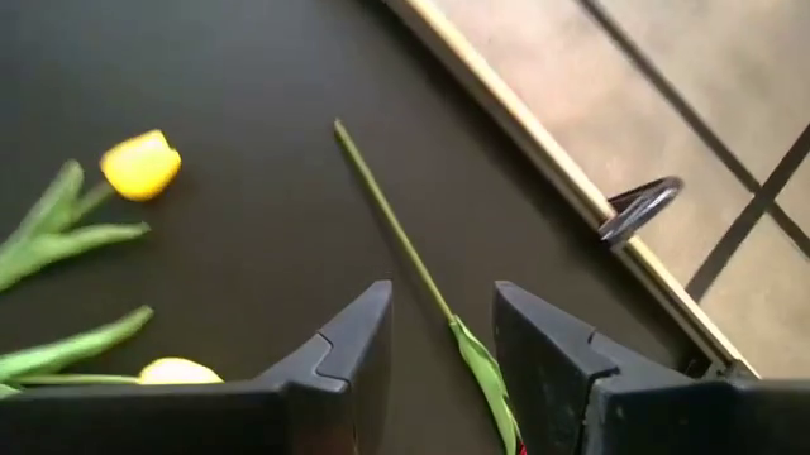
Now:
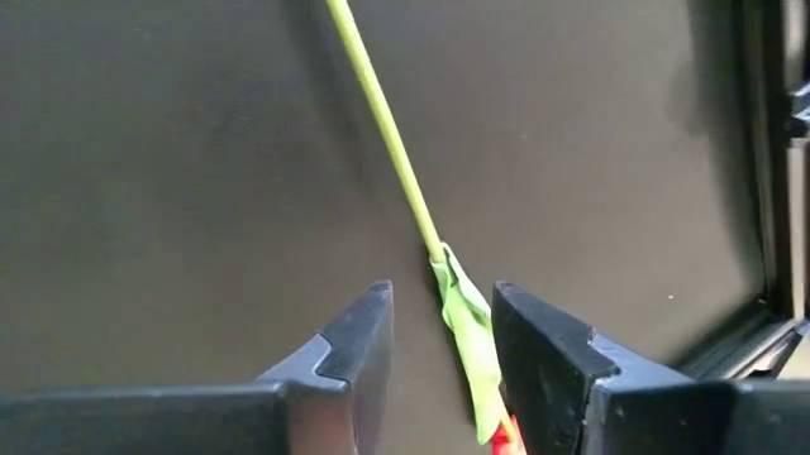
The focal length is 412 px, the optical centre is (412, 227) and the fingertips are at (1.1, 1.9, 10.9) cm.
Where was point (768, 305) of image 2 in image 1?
[700, 370]
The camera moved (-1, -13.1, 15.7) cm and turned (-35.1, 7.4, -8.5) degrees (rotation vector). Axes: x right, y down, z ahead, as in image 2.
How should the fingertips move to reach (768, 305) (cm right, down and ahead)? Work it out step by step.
Same point in image 1: (700, 370)
Lens distortion: small
With the camera's turn undone = (700, 370) rotated by (35.1, -7.4, 8.5) degrees = (614, 142)
Parallax in y = 142 - 305 = -163 px
Pixels from centre = 142 - 227 = -85 px
Depth = (focal length · move down - pixels from centre · move ahead) / parallax = (412 · (-13.1) - (-85) · 15.7) / (-163) = (-5397.2 - (-1334.5)) / (-163) = -4062.7 / (-163) = 24.9 cm
Right of the camera ≈ 21.8 cm
Down from the camera ≈ 4.8 cm
From the fingertips = (right, down, depth) - fingertips = (21.8, 4.8, 24.9) - (1.1, 1.9, 10.9) = (20.7, 2.9, 14.0) cm
Would closing now pinch that exact spot? no
